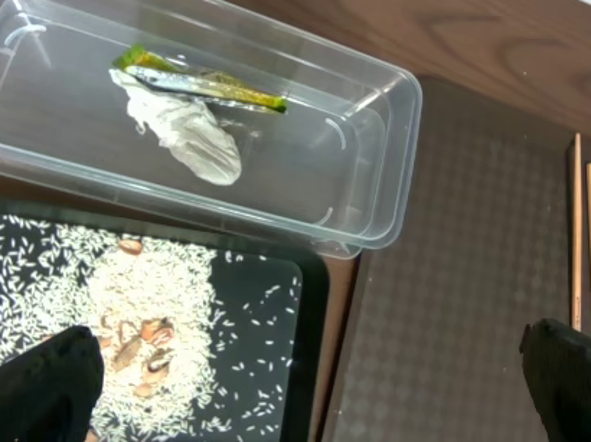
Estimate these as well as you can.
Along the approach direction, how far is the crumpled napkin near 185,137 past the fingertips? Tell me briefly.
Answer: 26.5 cm in the pointing direction.
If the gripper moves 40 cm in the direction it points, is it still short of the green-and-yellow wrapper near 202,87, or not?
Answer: No.
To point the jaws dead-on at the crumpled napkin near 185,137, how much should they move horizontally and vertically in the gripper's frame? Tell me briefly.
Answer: The gripper should go 9.3 cm left and 5.3 cm down.
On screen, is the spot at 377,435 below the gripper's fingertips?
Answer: Yes.
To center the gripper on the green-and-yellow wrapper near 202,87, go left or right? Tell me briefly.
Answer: Hmm, left.
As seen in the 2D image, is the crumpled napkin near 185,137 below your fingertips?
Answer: No.
